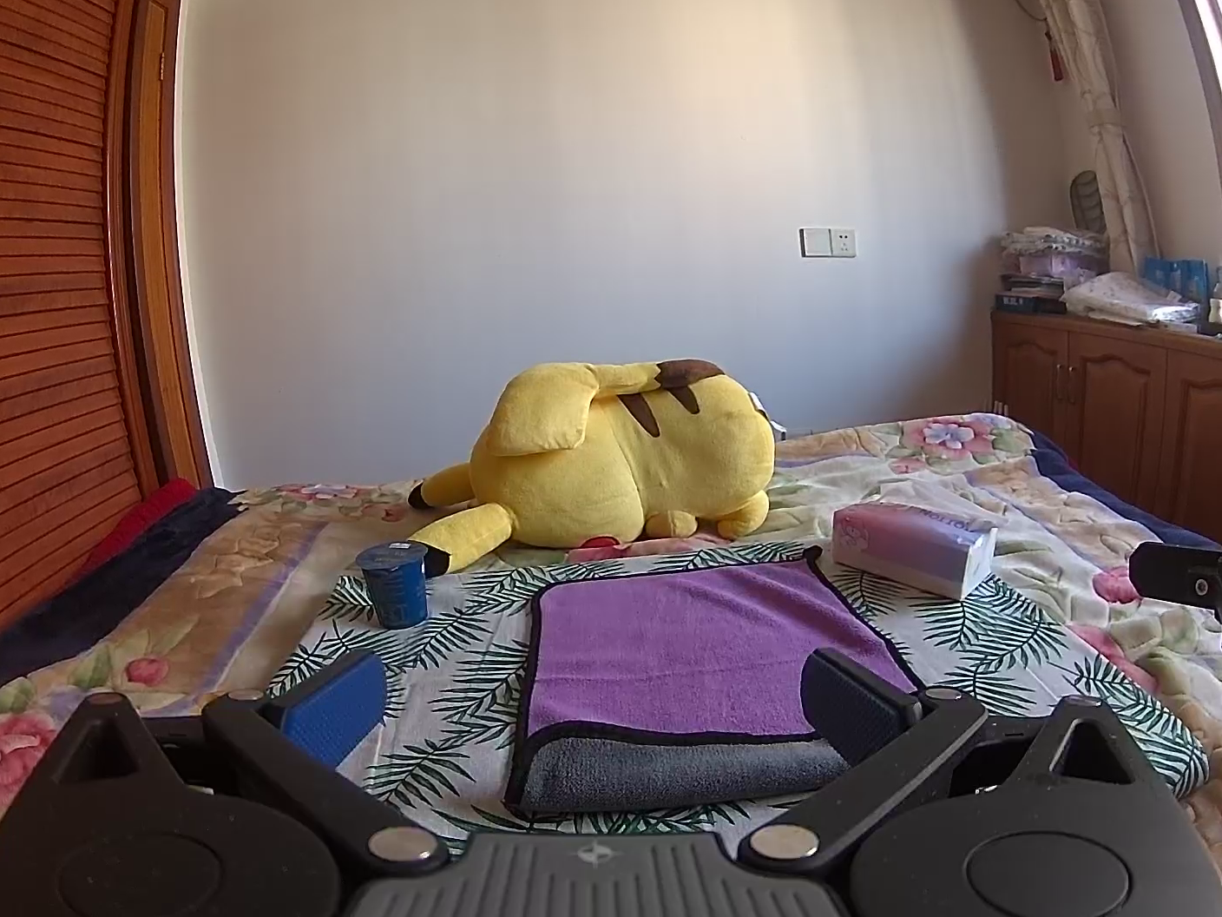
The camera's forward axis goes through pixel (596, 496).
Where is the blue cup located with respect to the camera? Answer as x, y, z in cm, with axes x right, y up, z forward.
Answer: [-18.0, -5.8, 54.0]
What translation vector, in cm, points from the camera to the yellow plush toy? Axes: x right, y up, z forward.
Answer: [2.8, 5.9, 76.2]
